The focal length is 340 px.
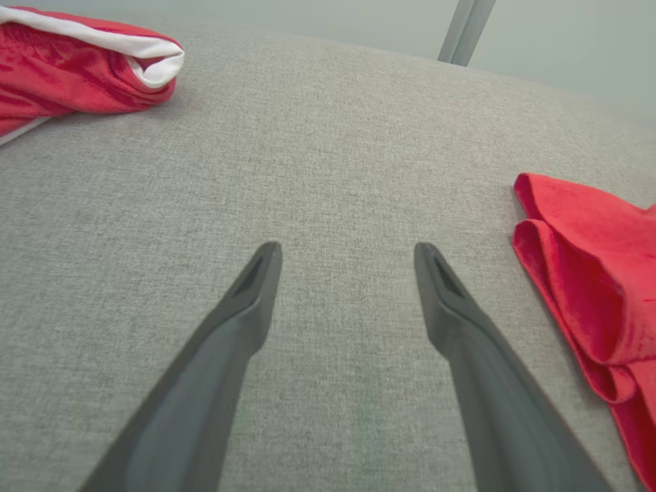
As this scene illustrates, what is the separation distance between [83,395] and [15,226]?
8.8cm

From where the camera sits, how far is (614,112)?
0.361 meters

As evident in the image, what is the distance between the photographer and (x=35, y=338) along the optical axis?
12.4cm

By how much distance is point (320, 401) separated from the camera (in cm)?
12.9

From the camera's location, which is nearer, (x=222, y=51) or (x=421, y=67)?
(x=222, y=51)

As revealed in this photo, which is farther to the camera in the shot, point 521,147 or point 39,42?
point 521,147

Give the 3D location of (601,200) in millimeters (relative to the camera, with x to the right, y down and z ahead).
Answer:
(174, -29, 202)

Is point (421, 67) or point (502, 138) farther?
point (421, 67)

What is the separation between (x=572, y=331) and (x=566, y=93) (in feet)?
1.161

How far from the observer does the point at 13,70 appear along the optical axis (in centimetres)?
16.8

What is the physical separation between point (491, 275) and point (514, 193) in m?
0.075

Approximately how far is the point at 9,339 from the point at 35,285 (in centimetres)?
2.2

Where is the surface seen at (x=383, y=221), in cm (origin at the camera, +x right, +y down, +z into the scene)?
(3.0, -1.4, 18.1)

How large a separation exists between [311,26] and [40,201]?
0.623m

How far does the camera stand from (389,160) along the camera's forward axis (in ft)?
0.702

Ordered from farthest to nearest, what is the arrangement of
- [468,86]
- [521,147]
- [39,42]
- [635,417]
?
1. [468,86]
2. [521,147]
3. [39,42]
4. [635,417]

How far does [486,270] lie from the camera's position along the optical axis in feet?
0.567

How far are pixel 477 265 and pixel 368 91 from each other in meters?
0.176

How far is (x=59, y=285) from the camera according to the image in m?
0.136

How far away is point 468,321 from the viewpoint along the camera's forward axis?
0.245 feet

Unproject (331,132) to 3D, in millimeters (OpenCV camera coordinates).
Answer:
(2, -77, 224)

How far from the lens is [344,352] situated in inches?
5.49

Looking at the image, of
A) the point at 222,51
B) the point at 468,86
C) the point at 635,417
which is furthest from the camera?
the point at 468,86
